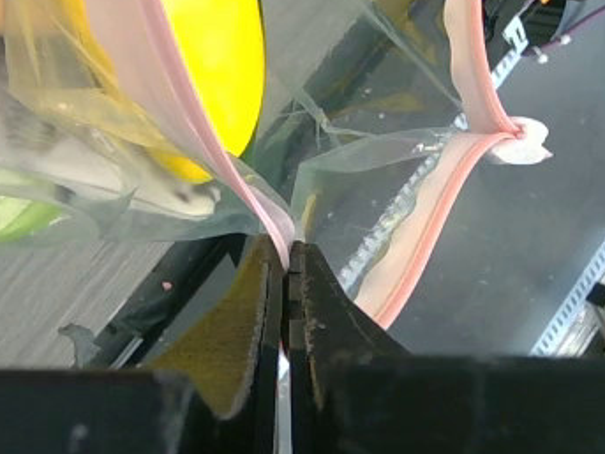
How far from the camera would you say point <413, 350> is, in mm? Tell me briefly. In camera coordinates, point <413, 350> has a depth of 673 mm.
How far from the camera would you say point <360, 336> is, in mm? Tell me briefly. In camera coordinates, point <360, 336> has a depth of 90 mm.
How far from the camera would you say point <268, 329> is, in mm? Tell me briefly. In camera coordinates, point <268, 329> has a depth of 94 mm.
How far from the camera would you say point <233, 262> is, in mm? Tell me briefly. In camera coordinates, point <233, 262> has a depth of 500 mm.
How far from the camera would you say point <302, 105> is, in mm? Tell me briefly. In camera coordinates, point <302, 105> has a depth of 492 mm.
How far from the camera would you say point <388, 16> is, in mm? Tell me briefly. In camera coordinates, point <388, 16> has a depth of 511 mm.
